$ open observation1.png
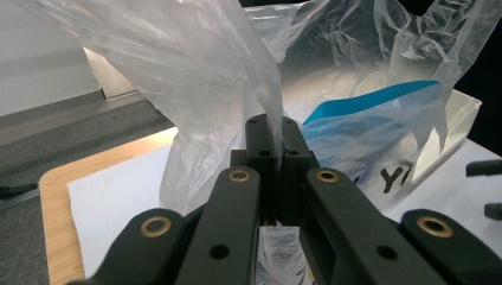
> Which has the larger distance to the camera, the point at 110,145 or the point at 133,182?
the point at 110,145
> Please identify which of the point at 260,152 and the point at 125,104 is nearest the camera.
the point at 260,152
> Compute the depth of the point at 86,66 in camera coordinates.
147 cm
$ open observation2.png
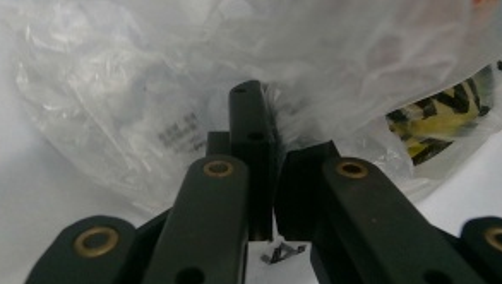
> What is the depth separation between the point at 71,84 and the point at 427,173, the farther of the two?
4 cm
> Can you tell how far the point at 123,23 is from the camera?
16 cm
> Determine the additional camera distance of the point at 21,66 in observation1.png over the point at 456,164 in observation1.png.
78 cm
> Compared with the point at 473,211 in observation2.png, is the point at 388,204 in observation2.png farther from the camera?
no
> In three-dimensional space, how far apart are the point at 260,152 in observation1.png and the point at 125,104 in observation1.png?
173 cm
